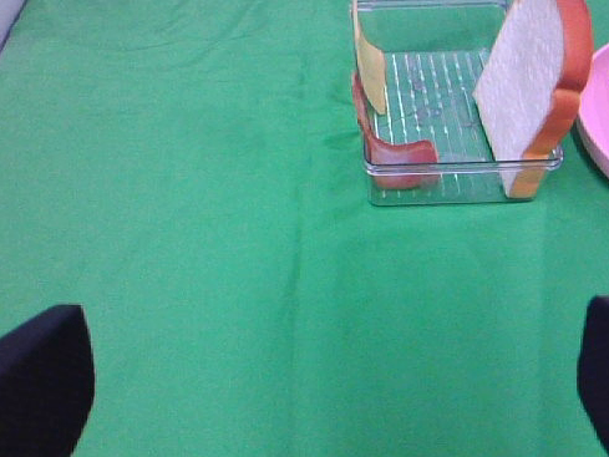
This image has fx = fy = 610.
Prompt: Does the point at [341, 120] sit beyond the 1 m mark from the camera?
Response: no

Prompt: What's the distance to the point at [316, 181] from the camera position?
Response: 46.1 cm

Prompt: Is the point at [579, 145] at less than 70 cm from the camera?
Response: yes

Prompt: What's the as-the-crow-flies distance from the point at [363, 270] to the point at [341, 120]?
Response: 14.3 cm

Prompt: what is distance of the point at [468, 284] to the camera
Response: 40.5 cm

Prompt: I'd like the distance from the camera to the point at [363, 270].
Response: 41.5 cm

